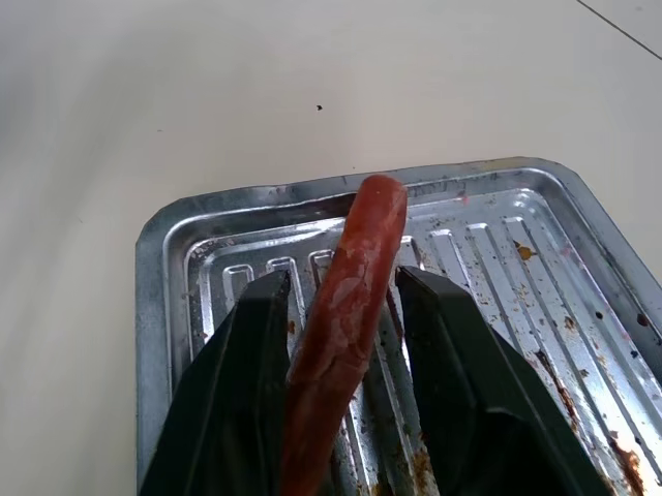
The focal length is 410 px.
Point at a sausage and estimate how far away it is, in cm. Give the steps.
Location: (329, 364)
Opposite edges: (306, 326), (371, 348)
Size in the image = √((371 - 306)² + (348 - 326)²) = 69 px
Real size ≈ 1.6 cm
Distance = focal length × real size / size in the image = 410 × 1.6 / 69 = 9.5 cm
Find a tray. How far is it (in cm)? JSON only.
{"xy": [515, 229], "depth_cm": 12.9}
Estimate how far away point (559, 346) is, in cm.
11.1
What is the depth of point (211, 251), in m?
0.119
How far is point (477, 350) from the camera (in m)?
0.064
